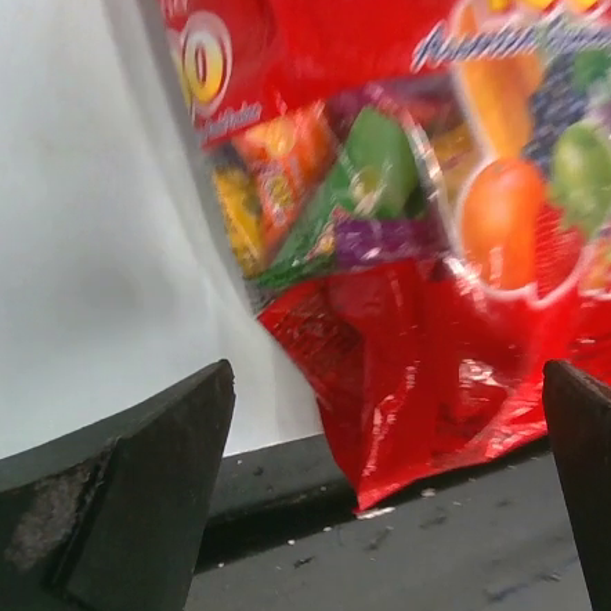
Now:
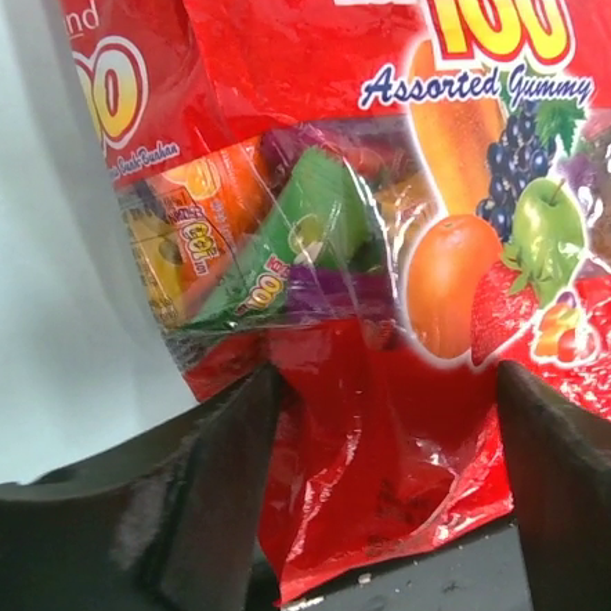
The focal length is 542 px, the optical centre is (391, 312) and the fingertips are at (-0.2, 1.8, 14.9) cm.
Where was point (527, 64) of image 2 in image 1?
[565, 14]
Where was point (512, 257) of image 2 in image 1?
[554, 197]
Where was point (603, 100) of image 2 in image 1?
out of view
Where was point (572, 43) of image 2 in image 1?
out of view
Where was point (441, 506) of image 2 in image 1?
[495, 421]
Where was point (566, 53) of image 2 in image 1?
[601, 0]
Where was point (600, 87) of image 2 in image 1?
out of view
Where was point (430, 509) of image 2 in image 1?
[485, 423]
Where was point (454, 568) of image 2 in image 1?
[507, 486]
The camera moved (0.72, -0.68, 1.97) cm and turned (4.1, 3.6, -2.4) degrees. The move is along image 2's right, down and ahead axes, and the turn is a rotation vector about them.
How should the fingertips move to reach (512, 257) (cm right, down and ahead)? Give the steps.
Match in image 1: (554, 197)
Lens distortion: small, but the shift is too small to rely on once the turn is undone
Depth ≈ 13.6 cm
Right of the camera = (x − centre x) × depth / focal length = (512 − 391) × 13.6 / 542 = 3.0 cm
Down from the camera = (y − centre y) × depth / focal length = (257 − 312) × 13.6 / 542 = -1.4 cm
Offset = (right, down, depth) − fingertips = (3.0, -1.4, 13.6) − (-0.2, 1.8, 14.9) = (3.2, -3.2, -1.3) cm
If I closed now, would that point be between the fingertips? no
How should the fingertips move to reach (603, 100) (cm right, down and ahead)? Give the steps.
Match in image 1: out of view, so can't triangulate
Depth ≈ 15.2 cm
Right of the camera = (x − centre x) × depth / focal length = (603 − 391) × 15.2 / 542 = 5.9 cm
Down from the camera = (y − centre y) × depth / focal length = (100 − 312) × 15.2 / 542 = -5.9 cm
Offset = (right, down, depth) − fingertips = (5.9, -5.9, 15.2) − (-0.2, 1.8, 14.9) = (6.1, -7.7, 0.3) cm
If I closed now, would that point be between the fingertips? no
